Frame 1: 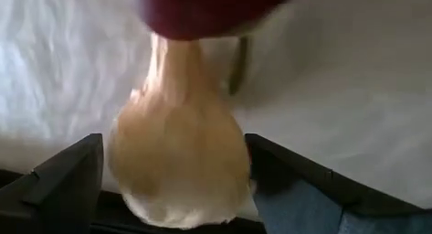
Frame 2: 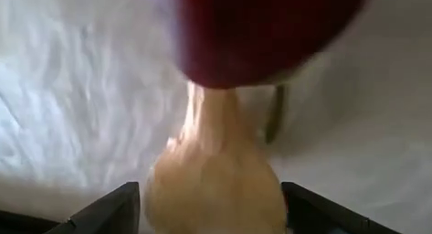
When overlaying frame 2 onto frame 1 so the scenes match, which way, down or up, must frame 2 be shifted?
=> Up
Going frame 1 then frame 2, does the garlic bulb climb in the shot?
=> No
